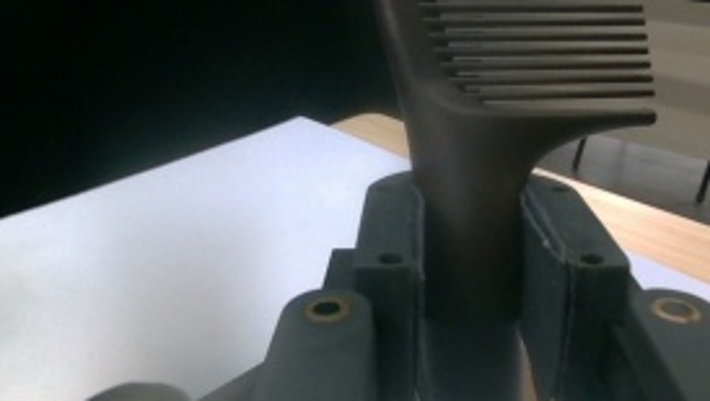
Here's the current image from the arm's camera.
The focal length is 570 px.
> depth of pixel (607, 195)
Maybe 0.475 m.
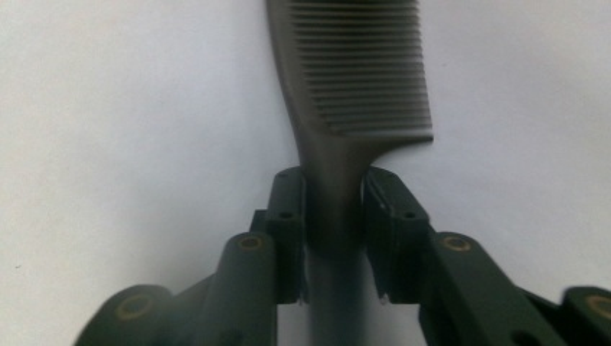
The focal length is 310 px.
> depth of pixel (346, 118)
Maybe 0.083 m.
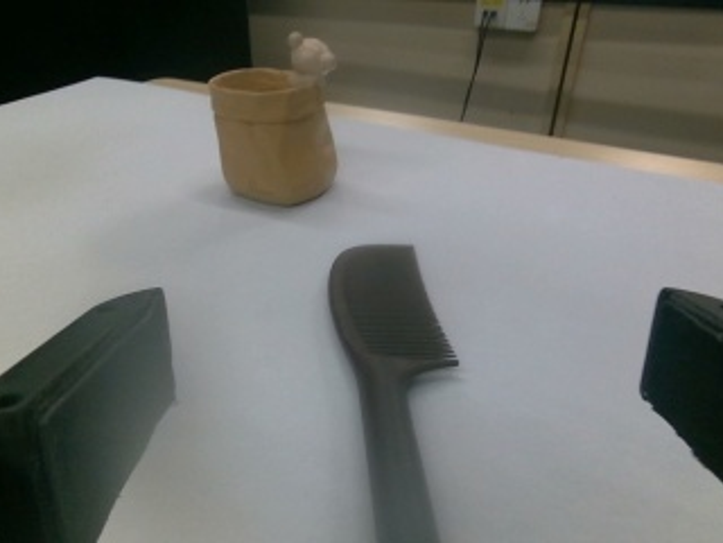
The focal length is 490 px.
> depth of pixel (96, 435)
Maybe 0.066 m.
